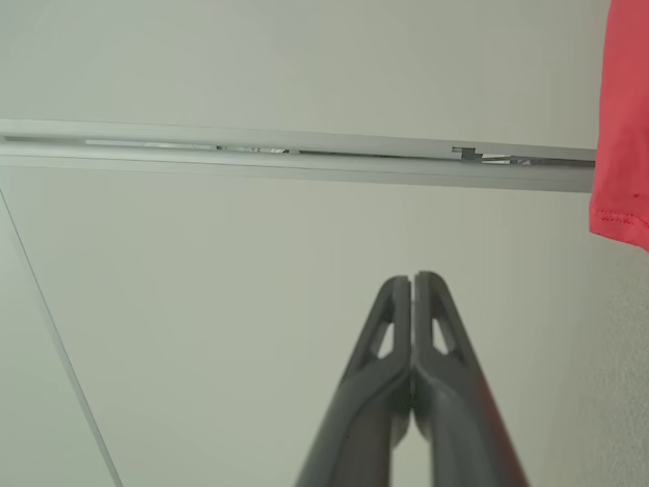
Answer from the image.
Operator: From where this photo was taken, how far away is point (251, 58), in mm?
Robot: Approximately 471 millimeters.
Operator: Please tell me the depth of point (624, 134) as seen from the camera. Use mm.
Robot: Approximately 200 millimeters.
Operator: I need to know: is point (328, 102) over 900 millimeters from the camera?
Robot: Nope.
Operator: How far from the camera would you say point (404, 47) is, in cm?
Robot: Approximately 47.7 centimeters.
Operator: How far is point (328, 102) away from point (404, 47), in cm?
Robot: Approximately 8.9 centimeters.
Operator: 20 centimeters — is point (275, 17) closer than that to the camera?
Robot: Nope.
